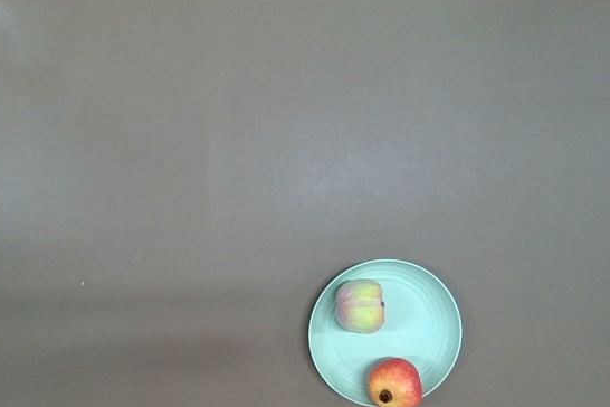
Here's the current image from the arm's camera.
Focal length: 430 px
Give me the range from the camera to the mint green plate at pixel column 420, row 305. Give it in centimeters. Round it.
64 centimeters or so.
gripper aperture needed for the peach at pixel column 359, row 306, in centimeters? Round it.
roughly 6 centimeters
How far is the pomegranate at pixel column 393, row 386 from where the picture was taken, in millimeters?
That's 605 millimeters.
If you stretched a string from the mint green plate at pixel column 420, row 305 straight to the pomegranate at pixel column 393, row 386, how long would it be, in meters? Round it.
They're about 0.13 meters apart.
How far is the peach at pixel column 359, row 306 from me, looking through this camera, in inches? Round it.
The depth is 23 inches.
